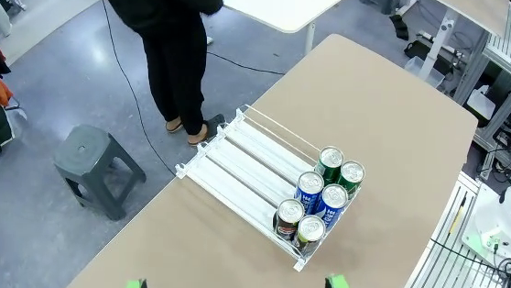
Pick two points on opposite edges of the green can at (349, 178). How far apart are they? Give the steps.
Real span ≈ 4.5 cm
Edges: (340, 174), (360, 184)
Apparent span = sqrt((360 - 340)^2 + (184 - 174)^2) = 22 px
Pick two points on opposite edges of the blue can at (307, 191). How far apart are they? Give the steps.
Real span ≈ 4.7 cm
Edges: (296, 187), (319, 196)
Apparent span = sqrt((319 - 296)^2 + (196 - 187)^2) = 25 px
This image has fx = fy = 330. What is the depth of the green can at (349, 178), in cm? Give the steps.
Distance from the camera = focal length * real span / apparent span = 330 * 4.5 / 22 = 67.5 cm
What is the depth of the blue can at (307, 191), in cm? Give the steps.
Distance from the camera = focal length * real span / apparent span = 330 * 4.7 / 25 = 62.0 cm
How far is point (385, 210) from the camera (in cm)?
74.5
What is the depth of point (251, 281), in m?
0.684
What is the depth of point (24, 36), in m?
2.749
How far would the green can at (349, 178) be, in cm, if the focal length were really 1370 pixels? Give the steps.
Distance from the camera = focal length * real span / apparent span = 1370 * 4.5 / 22 = 280.2 cm
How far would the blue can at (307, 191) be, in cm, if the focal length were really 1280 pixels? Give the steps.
Distance from the camera = focal length * real span / apparent span = 1280 * 4.7 / 25 = 240.6 cm
